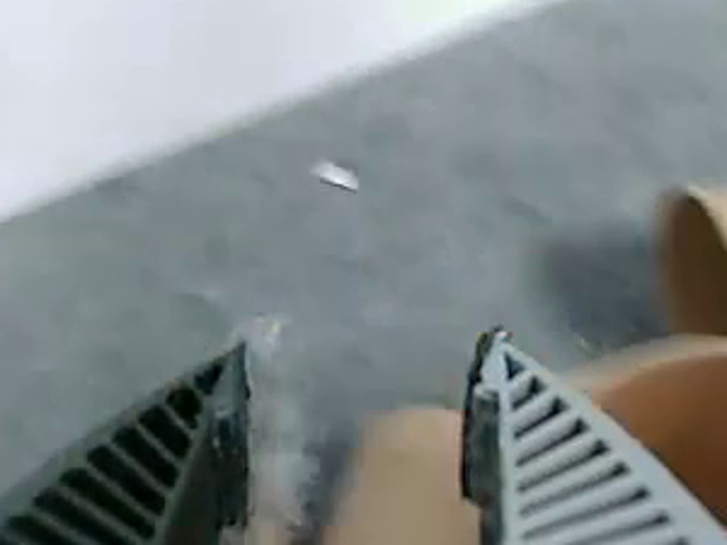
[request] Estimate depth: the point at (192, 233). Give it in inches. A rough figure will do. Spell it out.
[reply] seventeen inches
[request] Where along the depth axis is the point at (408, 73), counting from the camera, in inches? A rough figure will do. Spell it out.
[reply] eighteen inches
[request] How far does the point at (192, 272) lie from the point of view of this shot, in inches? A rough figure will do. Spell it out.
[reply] seventeen inches
